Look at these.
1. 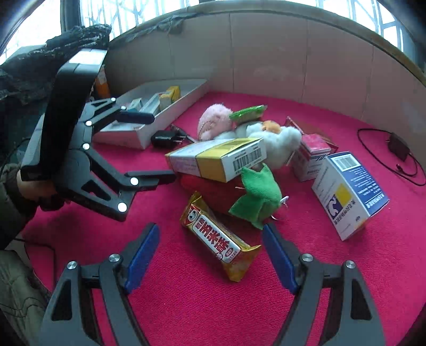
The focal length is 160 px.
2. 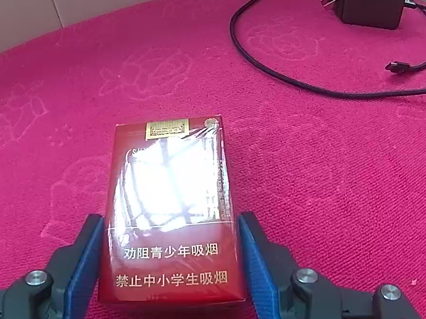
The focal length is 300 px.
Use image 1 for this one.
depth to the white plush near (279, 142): 0.160m.
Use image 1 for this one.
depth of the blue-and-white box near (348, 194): 0.112m.
